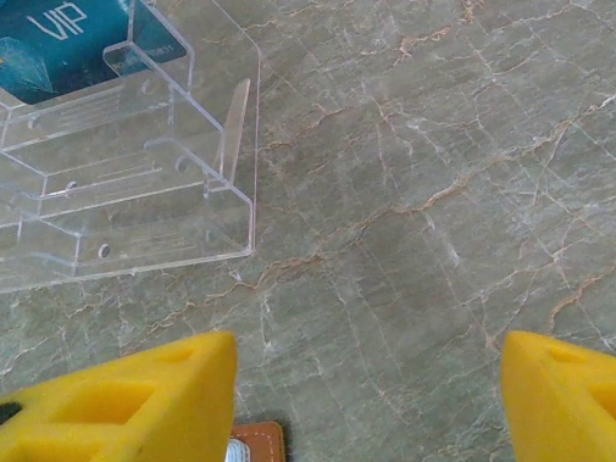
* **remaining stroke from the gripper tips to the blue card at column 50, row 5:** 4.0 inches
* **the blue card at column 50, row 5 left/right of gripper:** left
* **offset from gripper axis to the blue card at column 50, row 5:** 4.3 inches to the left and 2.1 inches up
